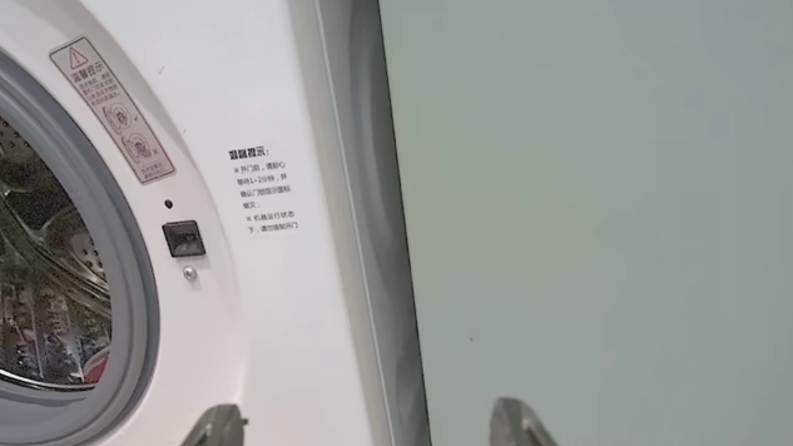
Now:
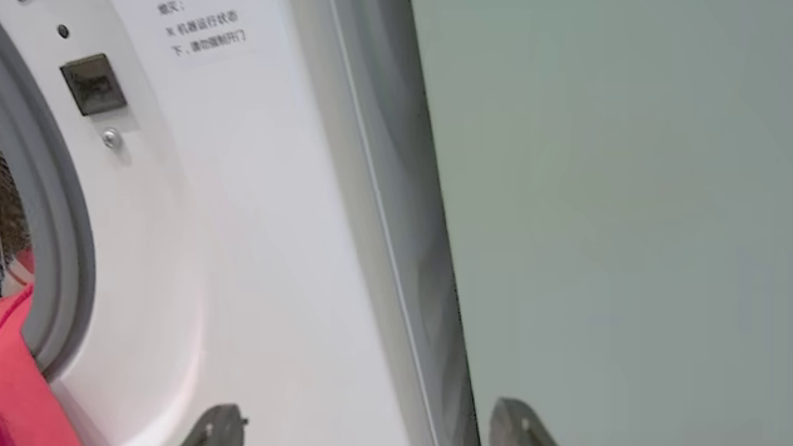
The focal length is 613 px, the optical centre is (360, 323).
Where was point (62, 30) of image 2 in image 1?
[167, 203]
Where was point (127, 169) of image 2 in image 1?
[196, 292]
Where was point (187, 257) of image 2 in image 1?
[231, 356]
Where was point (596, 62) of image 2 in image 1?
[519, 257]
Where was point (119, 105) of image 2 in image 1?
[200, 253]
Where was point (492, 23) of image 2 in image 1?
[455, 230]
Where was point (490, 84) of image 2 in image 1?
[452, 265]
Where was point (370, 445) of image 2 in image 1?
out of view
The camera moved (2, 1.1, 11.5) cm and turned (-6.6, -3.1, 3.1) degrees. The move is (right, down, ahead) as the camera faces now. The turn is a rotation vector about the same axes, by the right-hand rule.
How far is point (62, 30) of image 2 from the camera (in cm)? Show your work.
In image 1: (167, 203)
Lens distortion: small
With the camera's turn undone = (167, 203) rotated by (6.6, 3.1, -3.1) degrees = (190, 140)
Parallax in x = 190 - 62 = 128 px
Pixels from centre = 190 - 360 = -170 px
Depth = (focal length × move right - pixels from centre × move ahead) / parallax = (613 × 2 - (-170) × 11.5) / 128 = (1226 - (-1955)) / 128 = 3181 / 128 = 24.9 cm
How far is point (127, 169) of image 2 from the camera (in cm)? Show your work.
In image 1: (196, 292)
Lens distortion: small
With the camera's turn undone = (196, 292) rotated by (6.6, 3.1, -3.1) degrees = (226, 229)
Parallax in x = 226 - 127 = 99 px
Pixels from centre = 226 - 360 = -134 px
Depth = (focal length × move right - pixels from centre × move ahead) / parallax = (613 × 2 - (-134) × 11.5) / 99 = (1226 - (-1541)) / 99 = 2767 / 99 = 27.9 cm
